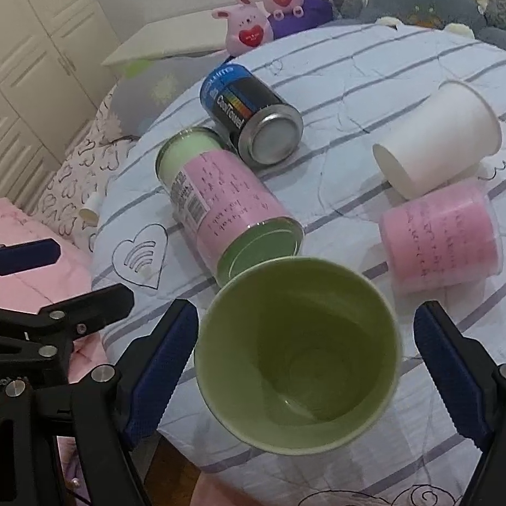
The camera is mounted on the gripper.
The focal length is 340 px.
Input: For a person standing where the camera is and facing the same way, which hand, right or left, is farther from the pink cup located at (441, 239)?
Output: left
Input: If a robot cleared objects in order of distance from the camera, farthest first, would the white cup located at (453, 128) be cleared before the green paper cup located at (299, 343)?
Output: yes
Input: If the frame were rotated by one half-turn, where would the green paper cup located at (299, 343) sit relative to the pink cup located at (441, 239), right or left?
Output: right
